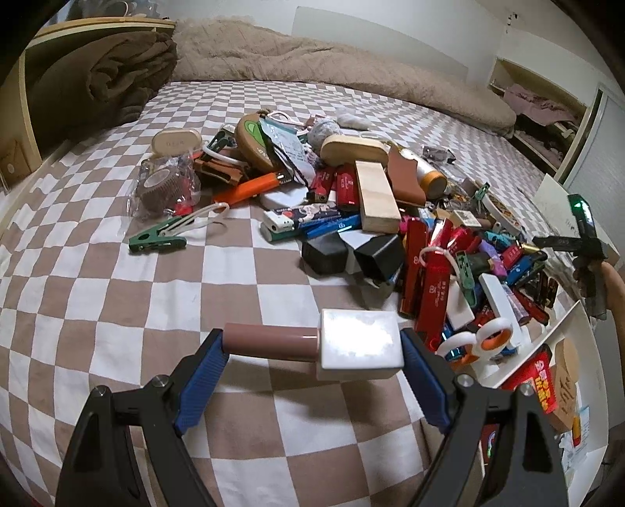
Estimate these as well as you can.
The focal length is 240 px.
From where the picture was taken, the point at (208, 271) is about 16.6 cm away.
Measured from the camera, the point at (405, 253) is 19.0 cm away.
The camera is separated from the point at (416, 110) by 79.9 cm.
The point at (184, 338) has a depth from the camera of 12.8 cm.
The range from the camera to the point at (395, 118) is 59.2 cm.
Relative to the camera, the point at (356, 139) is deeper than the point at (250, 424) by 16.4 cm.
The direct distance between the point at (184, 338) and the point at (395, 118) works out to 75.6 cm.
